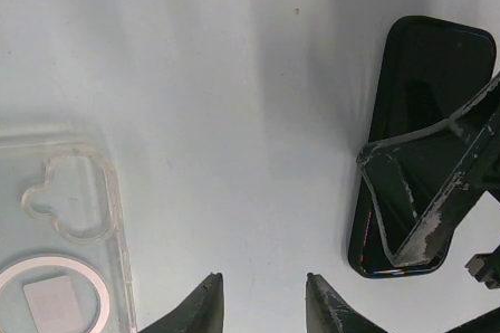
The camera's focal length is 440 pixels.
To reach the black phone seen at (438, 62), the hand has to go right.
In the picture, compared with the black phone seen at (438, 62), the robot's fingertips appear lower.
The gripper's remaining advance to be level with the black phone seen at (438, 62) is 14.1 centimeters.
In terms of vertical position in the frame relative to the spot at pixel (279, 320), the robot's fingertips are further up.
